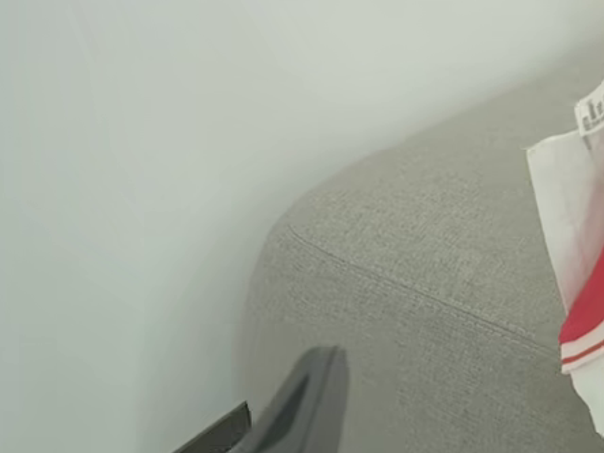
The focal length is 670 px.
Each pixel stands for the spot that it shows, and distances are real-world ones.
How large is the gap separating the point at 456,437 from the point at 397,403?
0.05 meters

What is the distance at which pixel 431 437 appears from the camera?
1.343ft

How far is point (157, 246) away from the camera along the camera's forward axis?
58.1 centimetres

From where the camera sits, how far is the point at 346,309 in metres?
0.45

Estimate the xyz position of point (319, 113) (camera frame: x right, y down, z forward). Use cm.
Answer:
(1.8, -10.5, 65.1)

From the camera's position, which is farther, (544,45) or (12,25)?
(544,45)

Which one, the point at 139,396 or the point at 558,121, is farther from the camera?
the point at 139,396

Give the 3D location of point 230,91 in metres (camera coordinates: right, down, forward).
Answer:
(-0.053, -0.107, 0.574)

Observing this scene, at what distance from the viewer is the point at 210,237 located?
61.9 centimetres

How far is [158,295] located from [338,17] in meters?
0.29

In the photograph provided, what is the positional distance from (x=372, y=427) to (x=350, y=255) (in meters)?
0.12

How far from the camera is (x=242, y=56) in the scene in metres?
0.57

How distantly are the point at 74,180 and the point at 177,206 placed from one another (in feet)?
0.30

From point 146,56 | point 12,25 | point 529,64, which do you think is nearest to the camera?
point 12,25

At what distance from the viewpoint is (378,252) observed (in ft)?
1.45

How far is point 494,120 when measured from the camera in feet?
1.90

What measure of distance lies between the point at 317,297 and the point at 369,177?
108mm

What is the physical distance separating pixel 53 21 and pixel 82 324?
0.733 ft

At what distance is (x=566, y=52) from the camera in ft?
3.22

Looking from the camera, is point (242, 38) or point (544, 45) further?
point (544, 45)

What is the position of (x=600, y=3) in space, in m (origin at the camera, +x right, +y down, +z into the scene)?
(0.469, -0.364, 1.004)

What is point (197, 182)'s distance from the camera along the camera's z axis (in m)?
0.59

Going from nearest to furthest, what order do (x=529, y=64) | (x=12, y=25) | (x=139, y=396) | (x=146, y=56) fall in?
(x=12, y=25)
(x=146, y=56)
(x=139, y=396)
(x=529, y=64)
